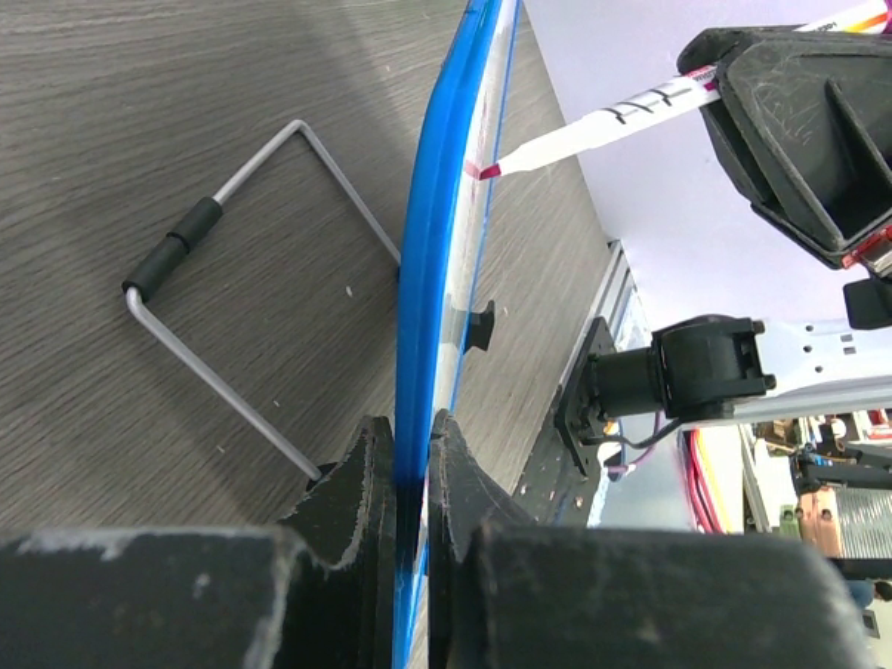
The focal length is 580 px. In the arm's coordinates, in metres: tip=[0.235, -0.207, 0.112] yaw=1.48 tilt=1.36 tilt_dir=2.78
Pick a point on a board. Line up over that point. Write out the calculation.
Board: at (446, 218)
Spot straight below the gripper: (187, 469)
Error right in the image: about -0.052 m (as if seen from straight overhead; perspective puts the point's pixel right of the landing spot)
Error up in the image: about 0.016 m
Image right, in the arm's axes = (cos(yaw), sin(yaw)) = (cos(1.48), sin(1.48)) = (0.091, 0.996)
Image up, in the arm's axes = (-sin(yaw), cos(yaw)) = (-0.996, 0.091)
Move = error right * image right + error up * image up = -0.052 * (0.091, 0.996) + 0.016 * (-0.996, 0.091) = (-0.021, -0.050) m
New position = tip + move = (0.235, -0.207) + (-0.021, -0.050) = (0.214, -0.257) m
Length of the move = sqrt((-0.021)^2 + (-0.050)^2) = 0.054 m
Lined up already (within 0.02 m)? 0.054 >= 0.02, so no
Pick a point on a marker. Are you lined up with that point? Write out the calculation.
Marker: at (690, 92)
Spot straight below the gripper: (187, 469)
Error right in the image: about 0.044 m
Error up in the image: about 0.101 m
Image right, in the arm's axes = (cos(yaw), sin(yaw)) = (cos(1.48), sin(1.48)) = (0.091, 0.996)
Image up, in the arm's axes = (-sin(yaw), cos(yaw)) = (-0.996, 0.091)
Move = error right * image right + error up * image up = 0.044 * (0.091, 0.996) + 0.101 * (-0.996, 0.091) = (-0.097, 0.053) m
New position = tip + move = (0.235, -0.207) + (-0.097, 0.053) = (0.138, -0.154) m
Length of the move = sqrt((-0.097)^2 + 0.053^2) = 0.111 m
Lined up (within 0.02 m)? 0.111 >= 0.02, so no
